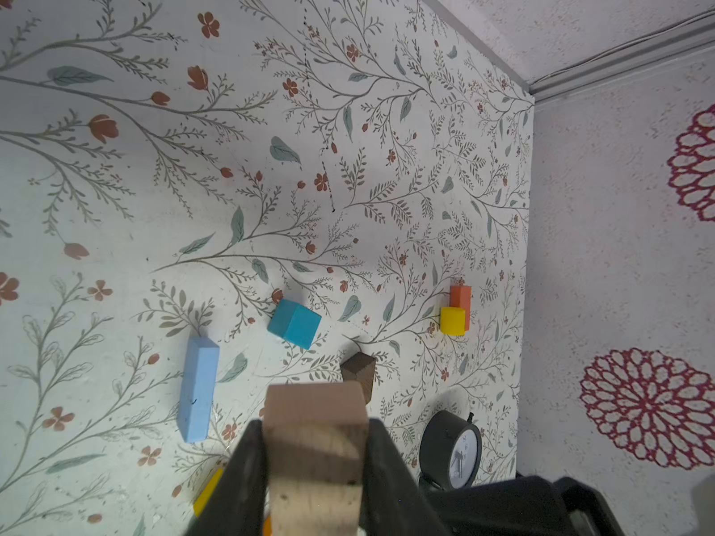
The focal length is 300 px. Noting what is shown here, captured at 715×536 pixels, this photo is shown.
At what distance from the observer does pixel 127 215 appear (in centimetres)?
18.2

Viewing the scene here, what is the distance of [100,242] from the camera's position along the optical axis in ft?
0.568

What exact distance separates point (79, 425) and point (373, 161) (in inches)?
12.79

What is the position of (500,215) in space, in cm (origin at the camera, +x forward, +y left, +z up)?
(54.7, -23.7, 8.4)

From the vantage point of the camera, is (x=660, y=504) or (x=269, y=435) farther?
(x=660, y=504)

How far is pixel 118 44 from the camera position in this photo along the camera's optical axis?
174 mm

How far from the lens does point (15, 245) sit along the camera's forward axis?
146 millimetres

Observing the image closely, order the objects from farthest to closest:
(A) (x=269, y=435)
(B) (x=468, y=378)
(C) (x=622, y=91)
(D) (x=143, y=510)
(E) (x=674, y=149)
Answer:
(C) (x=622, y=91)
(E) (x=674, y=149)
(B) (x=468, y=378)
(D) (x=143, y=510)
(A) (x=269, y=435)

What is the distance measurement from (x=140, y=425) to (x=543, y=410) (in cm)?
72.2

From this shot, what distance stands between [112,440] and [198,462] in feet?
0.214

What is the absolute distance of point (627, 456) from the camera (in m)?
0.581

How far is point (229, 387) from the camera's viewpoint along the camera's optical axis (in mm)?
236

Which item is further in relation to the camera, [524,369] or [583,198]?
[524,369]

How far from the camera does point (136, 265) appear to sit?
0.614 ft

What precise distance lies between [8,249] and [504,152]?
62.0cm

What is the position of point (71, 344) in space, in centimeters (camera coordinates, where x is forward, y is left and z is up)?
(16.5, 17.7, -4.5)

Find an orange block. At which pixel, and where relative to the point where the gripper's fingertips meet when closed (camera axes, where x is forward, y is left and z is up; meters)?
[460,298], offset (0.349, -0.153, 0.011)

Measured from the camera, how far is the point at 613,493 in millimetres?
592
